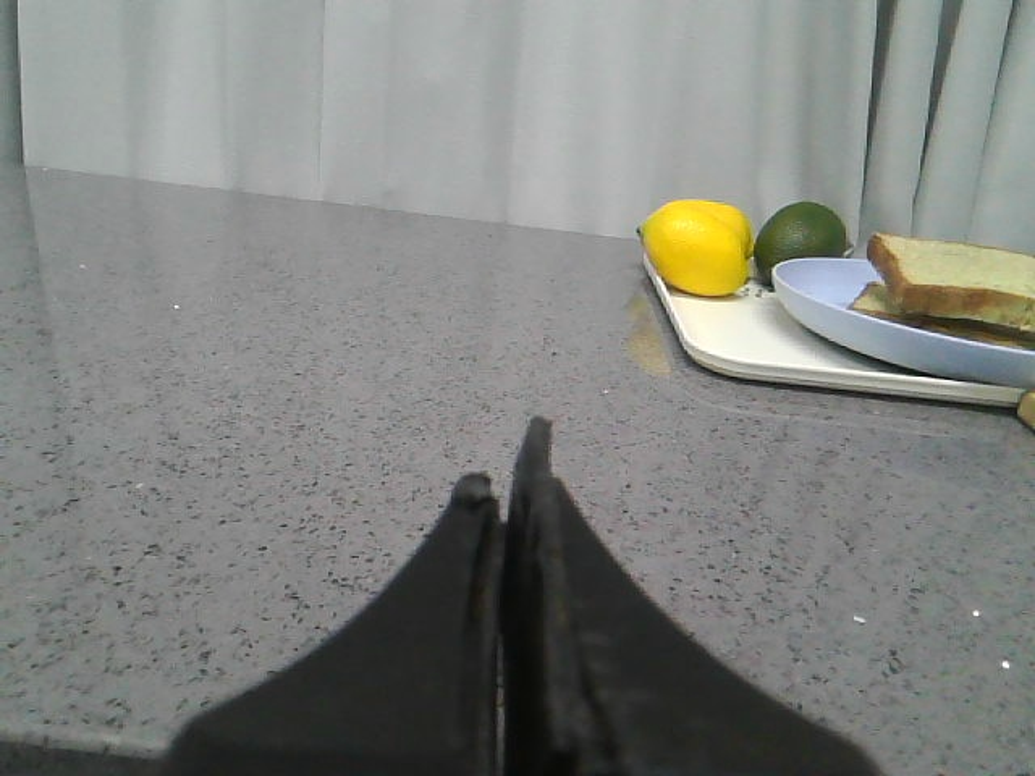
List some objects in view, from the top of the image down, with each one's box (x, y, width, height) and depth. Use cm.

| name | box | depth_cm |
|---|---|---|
| yellow lemon | [637, 200, 113, 96] | 57.2 |
| yellow lemon | [684, 200, 70, 57] | 62.4 |
| bread slice | [867, 233, 168, 102] | 46.7 |
| white cutting board | [644, 255, 380, 151] | 52.5 |
| blue plate | [773, 257, 262, 133] | 60.3 |
| bread slice | [849, 281, 186, 68] | 51.6 |

